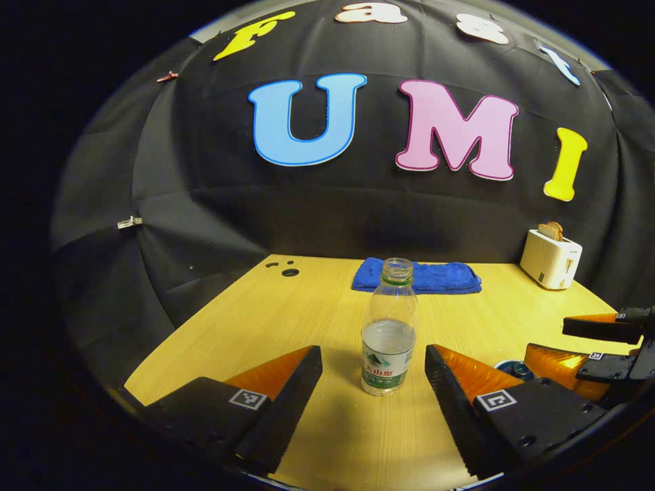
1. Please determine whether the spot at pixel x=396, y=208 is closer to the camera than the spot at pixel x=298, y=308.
No.
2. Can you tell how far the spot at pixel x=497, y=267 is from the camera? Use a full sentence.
The spot at pixel x=497, y=267 has a depth from the camera of 20.2 inches.
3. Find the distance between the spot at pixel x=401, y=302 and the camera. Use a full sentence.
Relative to the camera, the spot at pixel x=401, y=302 sits at a depth of 7.0 inches.
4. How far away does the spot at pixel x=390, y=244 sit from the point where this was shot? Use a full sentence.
From where the picture was taken, the spot at pixel x=390, y=244 is about 22.6 inches away.
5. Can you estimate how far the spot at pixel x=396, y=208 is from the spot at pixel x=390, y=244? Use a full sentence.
The distance of the spot at pixel x=390, y=244 from the spot at pixel x=396, y=208 is about 4.6 inches.
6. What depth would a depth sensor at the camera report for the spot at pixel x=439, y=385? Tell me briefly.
The depth of the spot at pixel x=439, y=385 is 3.7 inches.
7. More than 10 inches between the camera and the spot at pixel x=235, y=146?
Yes.
